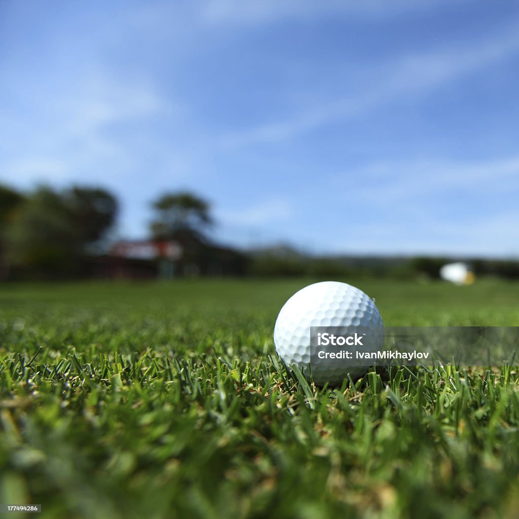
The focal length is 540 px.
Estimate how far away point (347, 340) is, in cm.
20.6
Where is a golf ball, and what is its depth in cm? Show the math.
Position in the image: (327, 314)
Endpoints: (276, 346), (379, 312)
Span in pixels = √((379 - 276)² + (346 - 312)²) = 108 px
True span ≈ 4.2 cm
Distance = focal length × true span / span in pixels = 540 × 4.2 / 108 = 21.0 cm
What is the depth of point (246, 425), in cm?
19.0
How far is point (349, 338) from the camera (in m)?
0.206
